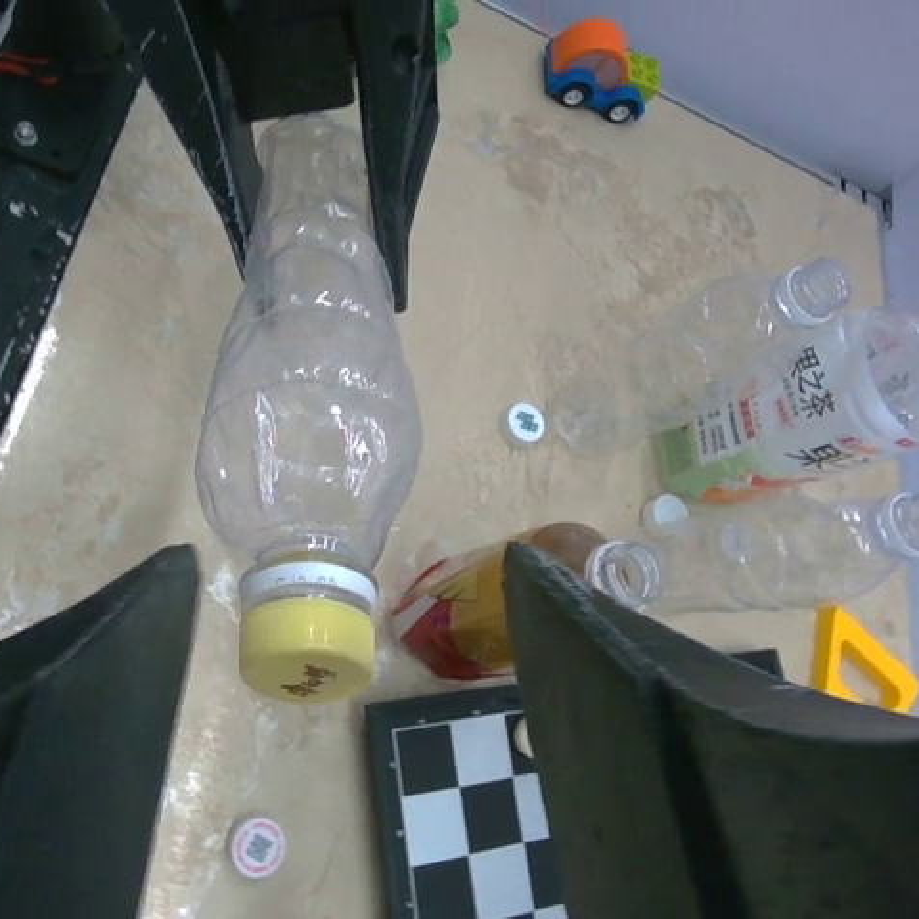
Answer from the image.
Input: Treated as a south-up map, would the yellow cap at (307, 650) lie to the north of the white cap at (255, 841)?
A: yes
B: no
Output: B
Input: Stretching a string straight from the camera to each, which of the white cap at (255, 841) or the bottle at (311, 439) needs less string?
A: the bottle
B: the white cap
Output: A
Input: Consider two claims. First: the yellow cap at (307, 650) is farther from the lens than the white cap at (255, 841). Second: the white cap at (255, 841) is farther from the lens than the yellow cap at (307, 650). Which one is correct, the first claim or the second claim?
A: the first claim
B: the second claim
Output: B
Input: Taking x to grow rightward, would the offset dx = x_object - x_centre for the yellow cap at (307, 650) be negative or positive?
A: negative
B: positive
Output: A
